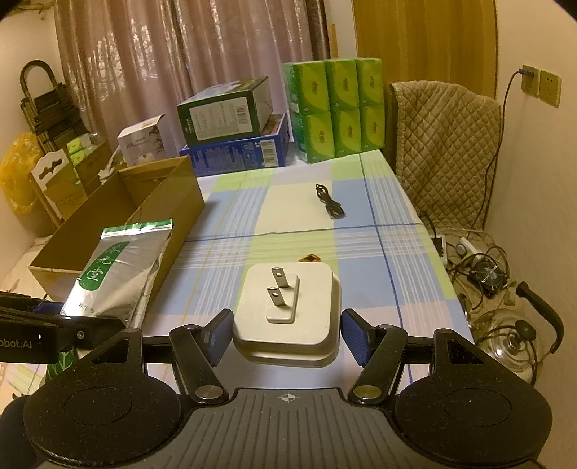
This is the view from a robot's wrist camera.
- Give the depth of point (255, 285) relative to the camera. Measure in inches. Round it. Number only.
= 6
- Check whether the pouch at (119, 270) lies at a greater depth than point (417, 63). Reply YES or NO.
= NO
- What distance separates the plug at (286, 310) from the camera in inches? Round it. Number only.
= 5
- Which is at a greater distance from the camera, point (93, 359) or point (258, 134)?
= point (258, 134)
